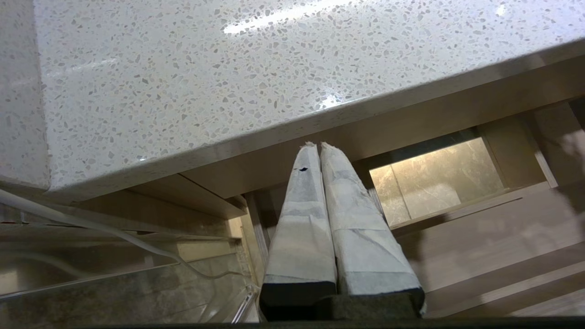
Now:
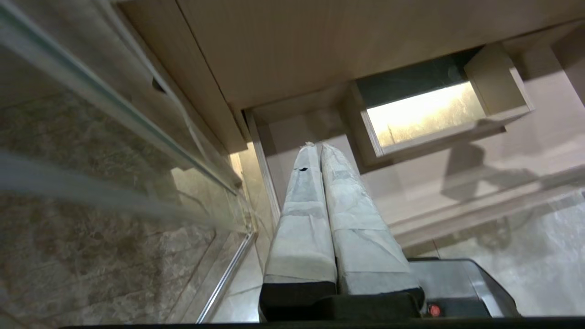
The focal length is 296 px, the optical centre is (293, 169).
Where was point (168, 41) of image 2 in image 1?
[155, 185]
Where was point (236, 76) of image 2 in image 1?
[233, 184]
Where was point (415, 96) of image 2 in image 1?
[425, 155]
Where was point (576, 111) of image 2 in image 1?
out of view
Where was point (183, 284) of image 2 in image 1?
out of view
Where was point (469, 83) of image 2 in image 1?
[482, 139]
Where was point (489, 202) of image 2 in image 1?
[508, 293]
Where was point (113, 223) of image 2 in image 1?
[107, 281]
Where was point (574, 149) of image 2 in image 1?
out of view
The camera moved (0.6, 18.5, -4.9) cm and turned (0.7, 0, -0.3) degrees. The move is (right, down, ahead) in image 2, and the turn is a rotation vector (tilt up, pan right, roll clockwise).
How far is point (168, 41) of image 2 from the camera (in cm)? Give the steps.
Match in image 1: (155, 185)
Lens distortion: small
With the camera's turn undone = (155, 185) rotated by (-0.7, 0, 0.3) degrees = (155, 188)
Parallax in y = 188 − 41 = 147 px
Pixels from centre = 188 − 169 = 19 px
Depth = (focal length × move down − pixels from centre × move ahead) / parallax = (296 × 18.5 − 19 × (-4.9)) / 147 = (5476 − (-93.1)) / 147 = 5569.1 / 147 = 37.9 cm
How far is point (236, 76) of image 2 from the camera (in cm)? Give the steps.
Match in image 1: (233, 184)
Lens distortion: small
With the camera's turn undone = (233, 184) rotated by (-0.7, 0, 0.3) degrees = (233, 187)
Parallax in y = 187 − 76 = 111 px
Pixels from centre = 187 − 169 = 18 px
Depth = (focal length × move down − pixels from centre × move ahead) / parallax = (296 × 18.5 − 18 × (-4.9)) / 111 = (5476 − (-88.2)) / 111 = 5564.2 / 111 = 50.1 cm
